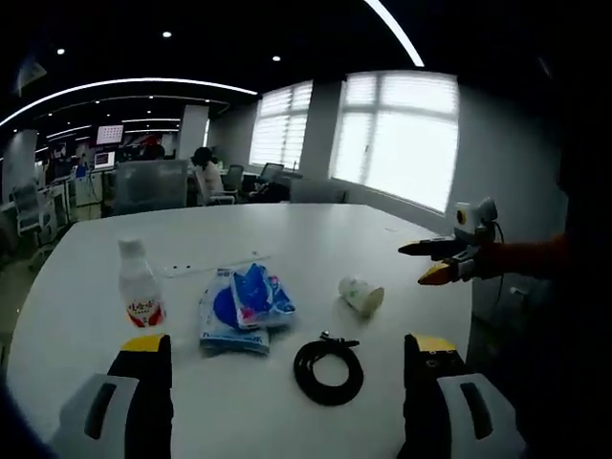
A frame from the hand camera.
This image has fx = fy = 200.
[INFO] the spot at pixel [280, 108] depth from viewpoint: 3647 mm
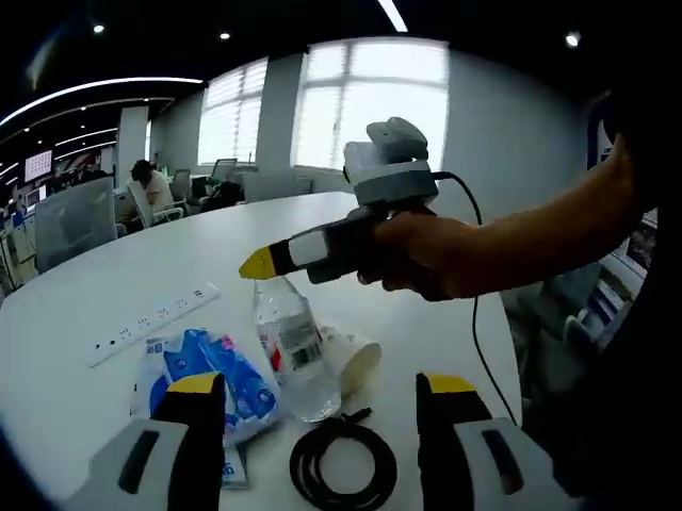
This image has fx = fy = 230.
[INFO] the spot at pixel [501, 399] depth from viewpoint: 264 mm
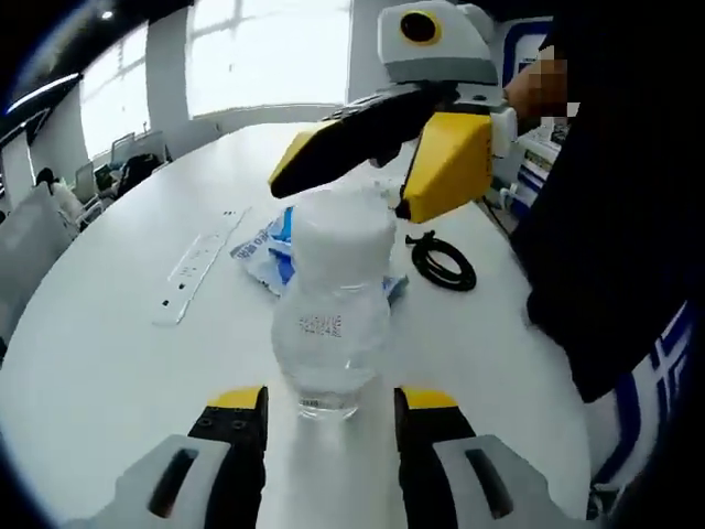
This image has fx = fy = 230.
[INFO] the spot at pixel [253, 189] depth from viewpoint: 515 mm
